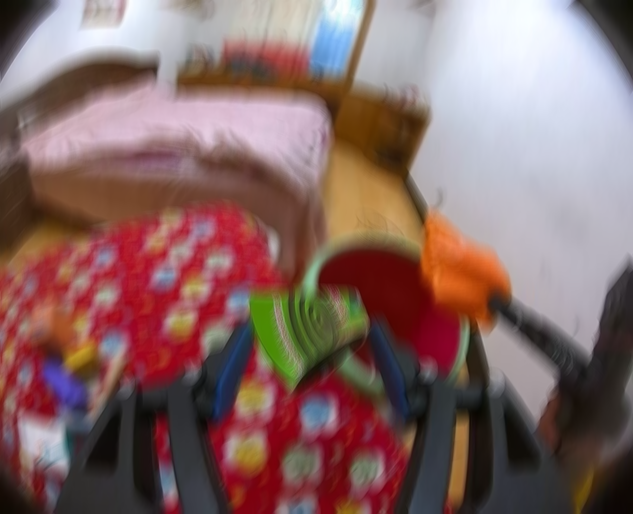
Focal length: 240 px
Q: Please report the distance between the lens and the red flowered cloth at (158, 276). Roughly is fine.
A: 0.26 meters
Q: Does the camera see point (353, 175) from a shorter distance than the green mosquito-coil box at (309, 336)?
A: no
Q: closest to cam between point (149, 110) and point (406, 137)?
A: point (149, 110)
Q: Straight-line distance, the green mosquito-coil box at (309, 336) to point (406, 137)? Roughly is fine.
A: 2.59 meters
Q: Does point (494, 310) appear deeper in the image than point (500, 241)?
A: no
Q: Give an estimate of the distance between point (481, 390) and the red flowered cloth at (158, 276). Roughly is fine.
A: 0.32 meters
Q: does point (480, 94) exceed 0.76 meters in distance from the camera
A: yes
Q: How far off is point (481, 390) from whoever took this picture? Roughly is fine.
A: 0.06 meters
